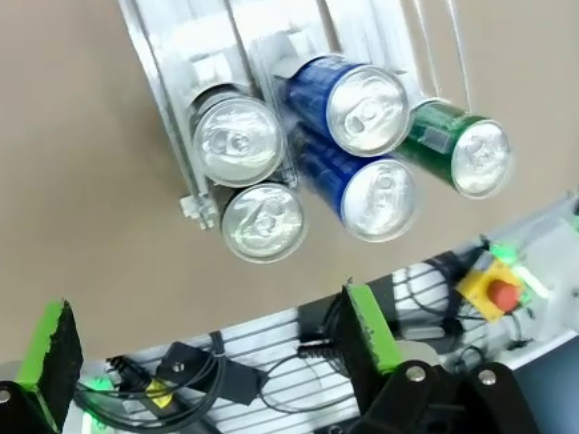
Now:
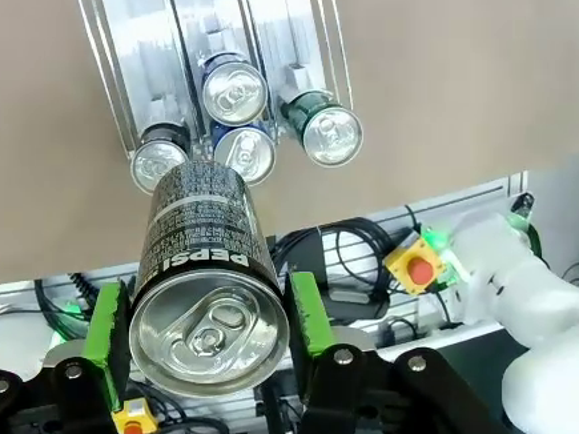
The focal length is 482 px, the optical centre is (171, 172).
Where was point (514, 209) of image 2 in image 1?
[577, 212]
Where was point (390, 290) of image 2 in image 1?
[460, 317]
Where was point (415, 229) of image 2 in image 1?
[485, 248]
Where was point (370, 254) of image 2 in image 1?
[441, 282]
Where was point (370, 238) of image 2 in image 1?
[441, 265]
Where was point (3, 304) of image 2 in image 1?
hidden
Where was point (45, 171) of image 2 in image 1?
[73, 233]
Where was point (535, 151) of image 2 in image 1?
out of view
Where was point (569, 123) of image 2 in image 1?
out of view
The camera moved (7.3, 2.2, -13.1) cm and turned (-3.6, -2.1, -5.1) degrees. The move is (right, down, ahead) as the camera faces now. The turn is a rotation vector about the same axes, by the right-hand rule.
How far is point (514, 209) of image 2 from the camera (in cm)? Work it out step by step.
Match in image 1: (577, 212)
Lens distortion: too large to triangulate
Estimated depth ≈ 69.6 cm
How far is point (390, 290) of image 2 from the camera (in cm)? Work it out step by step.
Match in image 1: (460, 317)
Lens distortion: too large to triangulate
Estimated depth ≈ 74.4 cm
